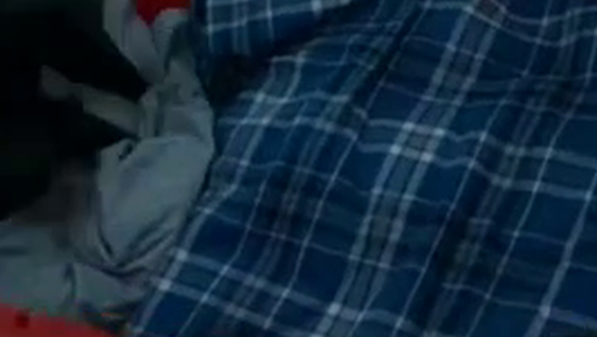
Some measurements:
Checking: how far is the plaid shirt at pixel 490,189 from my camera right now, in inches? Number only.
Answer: 14.0
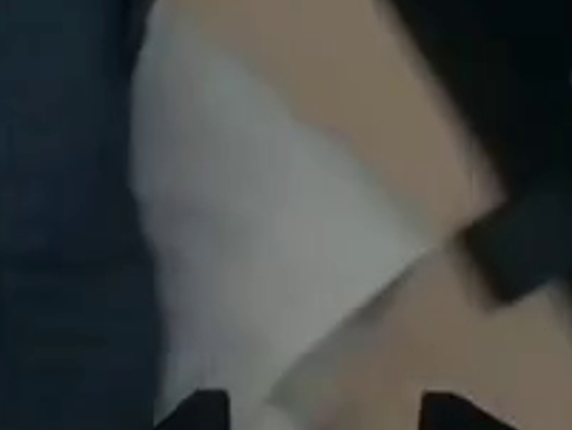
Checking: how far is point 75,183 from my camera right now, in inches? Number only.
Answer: 9.8
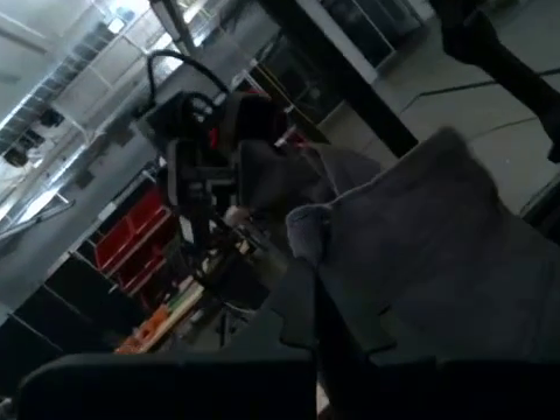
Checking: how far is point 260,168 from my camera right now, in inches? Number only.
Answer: 13.1
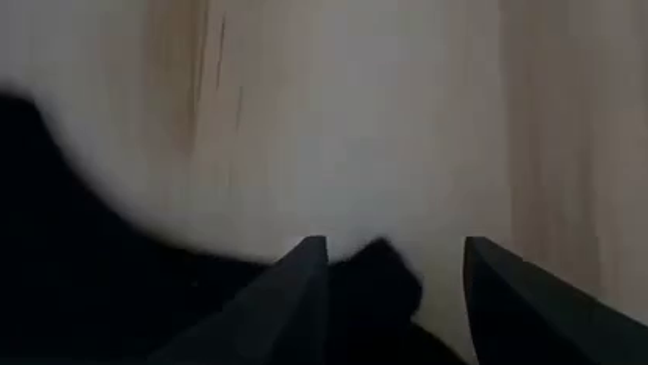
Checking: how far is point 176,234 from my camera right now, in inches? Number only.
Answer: 7.3
